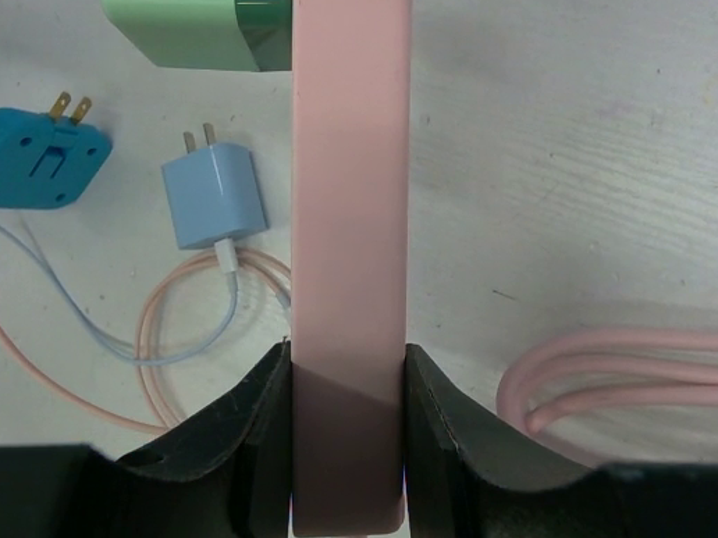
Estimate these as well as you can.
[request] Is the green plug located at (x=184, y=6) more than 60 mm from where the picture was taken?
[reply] Yes.
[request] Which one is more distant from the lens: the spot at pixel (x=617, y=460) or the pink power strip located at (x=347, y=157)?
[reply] The pink power strip located at (x=347, y=157).
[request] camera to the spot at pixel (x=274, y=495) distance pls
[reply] Roughly 43 mm.
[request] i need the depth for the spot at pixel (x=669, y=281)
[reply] Roughly 208 mm.
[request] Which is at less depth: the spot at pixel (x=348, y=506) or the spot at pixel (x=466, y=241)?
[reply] The spot at pixel (x=348, y=506).
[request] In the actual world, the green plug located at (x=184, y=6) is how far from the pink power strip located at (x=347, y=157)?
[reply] Roughly 51 mm.
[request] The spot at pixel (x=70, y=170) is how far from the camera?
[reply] Roughly 300 mm.
